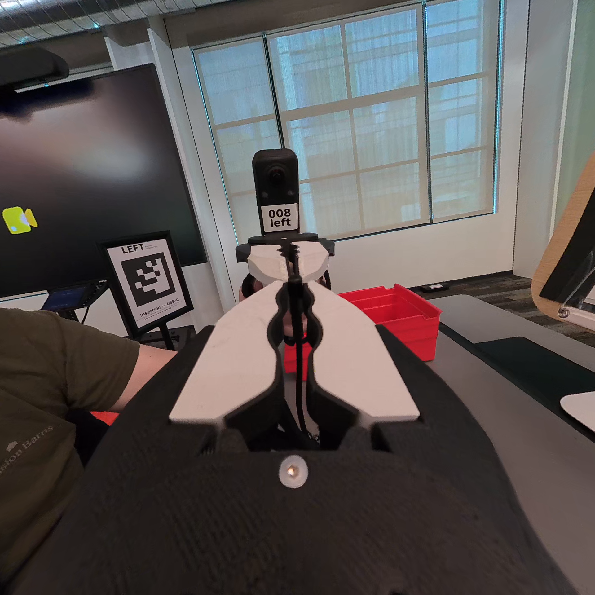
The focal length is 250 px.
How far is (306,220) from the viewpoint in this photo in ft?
9.463

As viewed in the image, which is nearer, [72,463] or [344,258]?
[72,463]

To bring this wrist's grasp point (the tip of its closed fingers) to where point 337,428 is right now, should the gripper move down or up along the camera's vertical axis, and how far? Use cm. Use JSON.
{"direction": "down", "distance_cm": 4.4}

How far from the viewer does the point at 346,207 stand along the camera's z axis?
2857 mm

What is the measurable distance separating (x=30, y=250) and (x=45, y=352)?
1.658m

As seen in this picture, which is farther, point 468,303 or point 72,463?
point 468,303

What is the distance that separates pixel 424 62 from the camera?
2496 millimetres

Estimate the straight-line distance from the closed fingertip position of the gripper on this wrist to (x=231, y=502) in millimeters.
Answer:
109

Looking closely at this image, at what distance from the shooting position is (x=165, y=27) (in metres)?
2.284

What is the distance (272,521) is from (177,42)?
3.522 m

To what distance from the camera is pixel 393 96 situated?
2.570m

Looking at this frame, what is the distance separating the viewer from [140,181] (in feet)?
4.347

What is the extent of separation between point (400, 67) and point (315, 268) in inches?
134.91

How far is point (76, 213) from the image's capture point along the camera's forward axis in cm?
137.3

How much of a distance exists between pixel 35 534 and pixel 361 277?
2965mm

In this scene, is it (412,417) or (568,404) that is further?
(568,404)

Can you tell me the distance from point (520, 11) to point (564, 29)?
1.655ft

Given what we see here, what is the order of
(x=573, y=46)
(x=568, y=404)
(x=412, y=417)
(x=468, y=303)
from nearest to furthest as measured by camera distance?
(x=412, y=417), (x=568, y=404), (x=468, y=303), (x=573, y=46)

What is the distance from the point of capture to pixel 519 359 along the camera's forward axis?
436mm

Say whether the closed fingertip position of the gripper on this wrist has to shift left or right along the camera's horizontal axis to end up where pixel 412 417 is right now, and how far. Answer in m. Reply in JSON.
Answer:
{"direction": "right", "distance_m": 0.031}

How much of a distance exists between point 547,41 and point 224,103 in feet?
9.872

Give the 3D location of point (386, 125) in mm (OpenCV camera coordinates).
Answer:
(942, -1821, 2640)

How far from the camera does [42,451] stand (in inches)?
12.12

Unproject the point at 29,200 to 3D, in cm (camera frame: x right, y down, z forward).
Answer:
(-145.2, -52.7, 135.5)

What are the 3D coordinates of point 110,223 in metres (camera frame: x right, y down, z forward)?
(-1.036, -0.412, 1.385)

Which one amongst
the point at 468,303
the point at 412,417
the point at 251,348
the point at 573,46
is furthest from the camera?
the point at 573,46

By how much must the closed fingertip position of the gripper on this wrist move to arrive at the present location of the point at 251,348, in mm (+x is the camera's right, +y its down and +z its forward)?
(-14, 24, -60)
